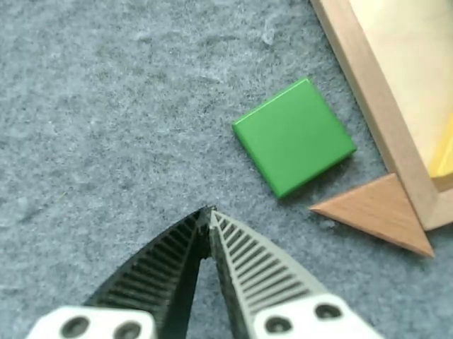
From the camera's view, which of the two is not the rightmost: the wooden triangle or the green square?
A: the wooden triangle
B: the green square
B
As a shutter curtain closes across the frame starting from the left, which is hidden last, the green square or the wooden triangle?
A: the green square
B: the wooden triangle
B
